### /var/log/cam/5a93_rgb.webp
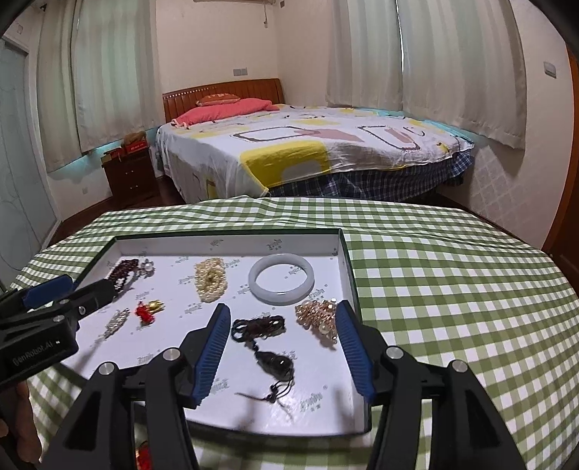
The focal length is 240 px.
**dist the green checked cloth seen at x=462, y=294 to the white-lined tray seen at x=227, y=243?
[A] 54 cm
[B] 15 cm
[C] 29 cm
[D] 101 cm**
[C] 29 cm

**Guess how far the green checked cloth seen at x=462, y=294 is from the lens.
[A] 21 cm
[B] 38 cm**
[A] 21 cm

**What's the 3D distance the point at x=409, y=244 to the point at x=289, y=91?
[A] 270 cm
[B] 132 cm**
[A] 270 cm

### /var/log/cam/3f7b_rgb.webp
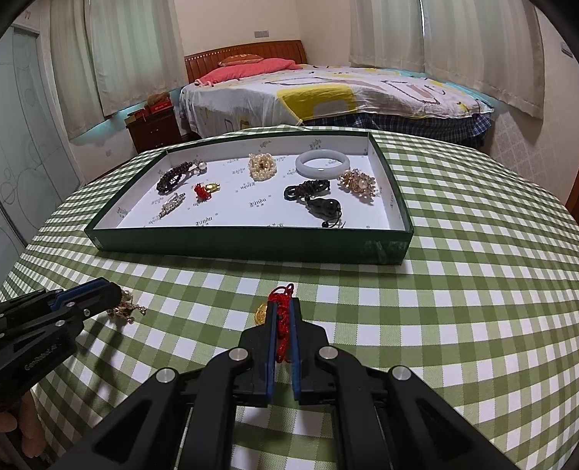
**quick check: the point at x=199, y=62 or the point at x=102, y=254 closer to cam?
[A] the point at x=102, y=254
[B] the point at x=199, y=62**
[A] the point at x=102, y=254

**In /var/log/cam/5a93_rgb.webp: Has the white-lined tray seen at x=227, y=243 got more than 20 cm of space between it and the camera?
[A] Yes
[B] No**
[A] Yes

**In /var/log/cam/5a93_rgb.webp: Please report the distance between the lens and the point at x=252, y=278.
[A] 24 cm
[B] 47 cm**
[A] 24 cm

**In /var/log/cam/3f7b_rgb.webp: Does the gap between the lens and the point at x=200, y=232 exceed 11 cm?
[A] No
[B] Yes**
[B] Yes

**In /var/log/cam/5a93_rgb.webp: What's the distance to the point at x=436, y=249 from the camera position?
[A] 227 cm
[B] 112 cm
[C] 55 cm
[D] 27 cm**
[D] 27 cm

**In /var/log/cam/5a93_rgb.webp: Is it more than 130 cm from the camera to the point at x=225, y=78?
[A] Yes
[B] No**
[A] Yes

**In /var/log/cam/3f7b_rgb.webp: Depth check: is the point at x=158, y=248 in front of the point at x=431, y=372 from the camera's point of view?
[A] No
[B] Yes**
[A] No

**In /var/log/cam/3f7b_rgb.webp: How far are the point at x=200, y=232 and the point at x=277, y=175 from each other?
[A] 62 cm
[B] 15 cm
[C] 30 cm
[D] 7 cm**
[B] 15 cm

